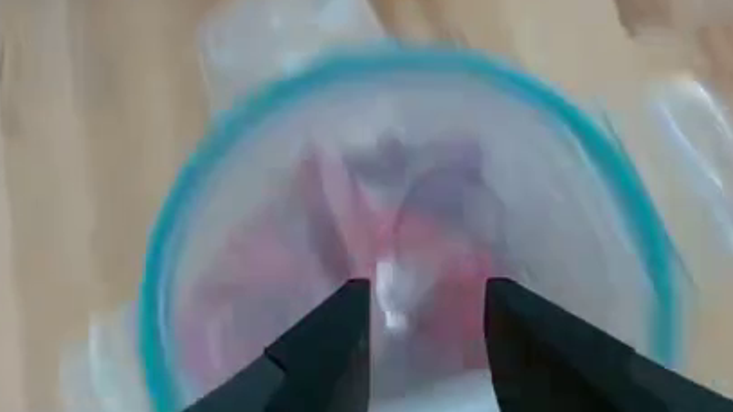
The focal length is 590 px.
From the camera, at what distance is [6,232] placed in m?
0.32

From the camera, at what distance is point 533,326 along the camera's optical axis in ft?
0.27

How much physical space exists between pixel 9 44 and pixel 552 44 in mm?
301

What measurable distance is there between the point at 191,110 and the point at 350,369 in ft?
0.84

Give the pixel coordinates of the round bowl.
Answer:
(404, 60)

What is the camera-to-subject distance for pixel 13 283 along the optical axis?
30.8 cm

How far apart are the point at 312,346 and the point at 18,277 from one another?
0.954 feet

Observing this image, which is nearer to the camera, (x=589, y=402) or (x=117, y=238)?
(x=589, y=402)

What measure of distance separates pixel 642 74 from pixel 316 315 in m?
0.23

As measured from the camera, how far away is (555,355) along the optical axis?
0.07 metres

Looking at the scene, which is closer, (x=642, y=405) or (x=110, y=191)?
(x=642, y=405)

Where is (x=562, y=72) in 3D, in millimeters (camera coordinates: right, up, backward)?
(90, 61, -265)

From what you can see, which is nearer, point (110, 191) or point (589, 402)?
point (589, 402)

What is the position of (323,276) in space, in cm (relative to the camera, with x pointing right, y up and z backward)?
(-1.4, -2.2, -18.7)

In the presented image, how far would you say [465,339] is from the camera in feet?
0.57

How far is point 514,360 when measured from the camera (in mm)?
89

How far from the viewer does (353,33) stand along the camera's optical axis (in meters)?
0.29

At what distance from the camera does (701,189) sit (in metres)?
0.24
